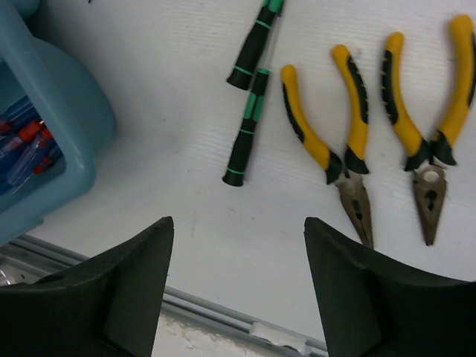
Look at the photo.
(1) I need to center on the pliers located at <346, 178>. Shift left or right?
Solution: right
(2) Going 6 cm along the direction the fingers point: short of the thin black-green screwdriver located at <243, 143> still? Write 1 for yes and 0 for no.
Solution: 1
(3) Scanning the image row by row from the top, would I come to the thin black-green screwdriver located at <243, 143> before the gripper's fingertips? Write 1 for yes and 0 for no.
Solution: 1
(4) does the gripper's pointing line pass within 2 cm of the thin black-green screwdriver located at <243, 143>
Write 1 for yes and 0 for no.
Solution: 0
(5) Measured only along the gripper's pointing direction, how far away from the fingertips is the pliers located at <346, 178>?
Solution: 7.1 cm
